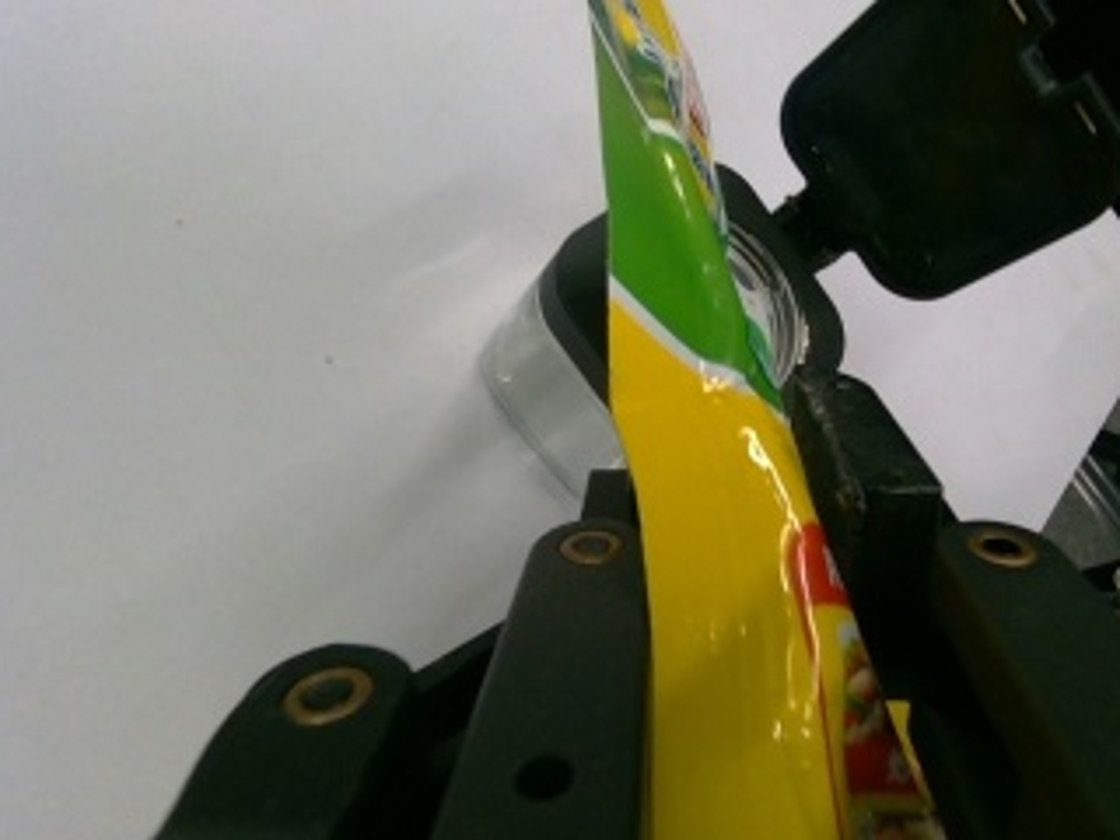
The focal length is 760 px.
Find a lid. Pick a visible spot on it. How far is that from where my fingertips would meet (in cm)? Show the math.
Where the fingertips would meet: at (739, 433), depth ≈ 11.2 cm
Lid: at (957, 148), depth ≈ 18.8 cm
Forward = object depth − fingertip depth = 18.8 − 11.2 = 7.6 cm
Right of the fingertips ≈ 6.1 cm
Down from the fingertips ≈ -7.0 cm
Straight-line distance = √(forward² + right² + down²) = √(7.6² + 6.1² + (-7.0)²) = 12.0 cm
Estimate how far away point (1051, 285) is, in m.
0.406
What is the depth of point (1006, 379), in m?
0.375
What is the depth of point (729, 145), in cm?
32.8
